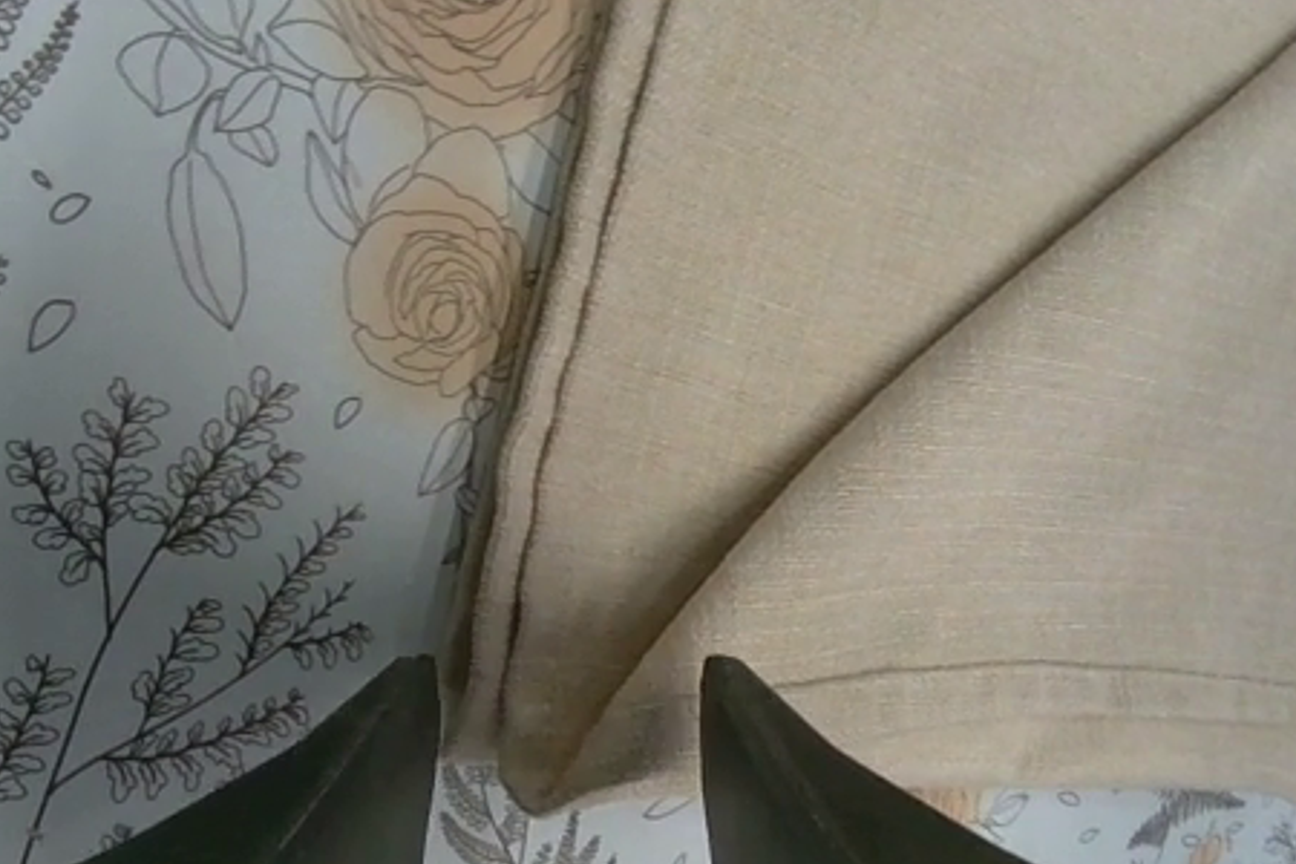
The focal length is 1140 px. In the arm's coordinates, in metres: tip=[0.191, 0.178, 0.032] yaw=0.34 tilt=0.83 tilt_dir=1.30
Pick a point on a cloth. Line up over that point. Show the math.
Cloth: at (997, 349)
Spot straight below the gripper: (508, 641)
Offset right in the image ≈ 0.099 m
Offset up in the image ≈ 0.037 m
Image right, in the arm's axes = (cos(yaw), sin(yaw)) = (cos(0.34), sin(0.34)) = (0.943, 0.333)
Image up, in the arm's axes = (-sin(yaw), cos(yaw)) = (-0.333, 0.943)
Move = offset right · image right + offset up · image up = 0.099 · (0.943, 0.333) + 0.037 · (-0.333, 0.943) = (0.081, 0.068) m
New position = tip + move = (0.191, 0.178) + (0.081, 0.068) = (0.272, 0.246) m
Length of the move = √(0.081² + 0.068²) = 0.106 m
Lined up already (within 0.02 m)? 0.106 ≥ 0.02, so no
